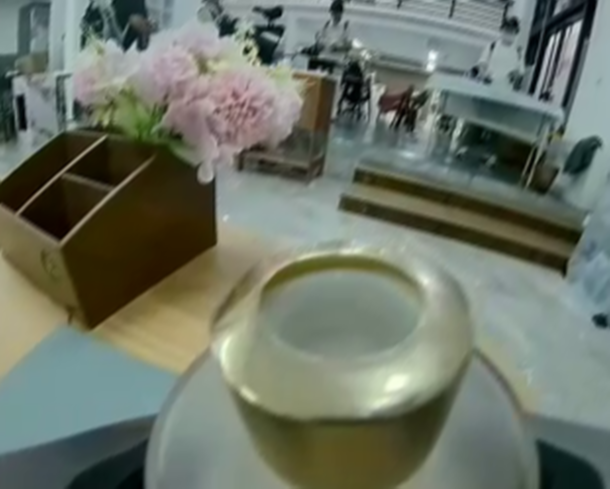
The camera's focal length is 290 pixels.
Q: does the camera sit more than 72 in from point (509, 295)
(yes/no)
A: No.
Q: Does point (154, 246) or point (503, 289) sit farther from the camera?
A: Point (503, 289).
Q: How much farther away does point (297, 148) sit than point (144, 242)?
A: About 76.4 in.
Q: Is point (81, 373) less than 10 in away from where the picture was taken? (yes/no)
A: Yes.
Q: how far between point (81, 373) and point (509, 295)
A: About 55.3 in.
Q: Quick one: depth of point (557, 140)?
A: About 83.4 in.
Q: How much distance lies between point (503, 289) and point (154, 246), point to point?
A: About 54.1 in.
